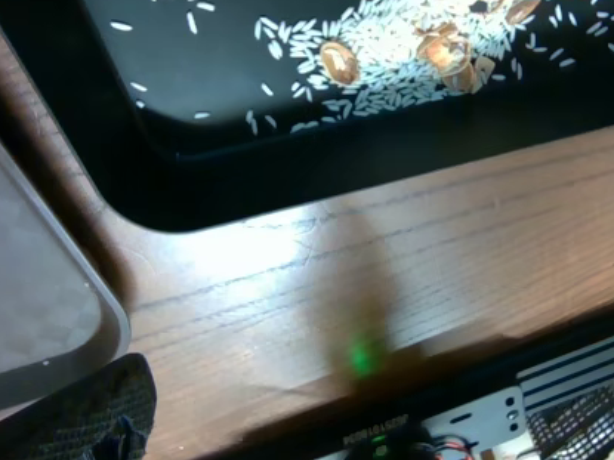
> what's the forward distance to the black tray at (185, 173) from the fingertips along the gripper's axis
roughly 4.5 inches
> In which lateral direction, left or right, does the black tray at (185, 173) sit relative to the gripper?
left
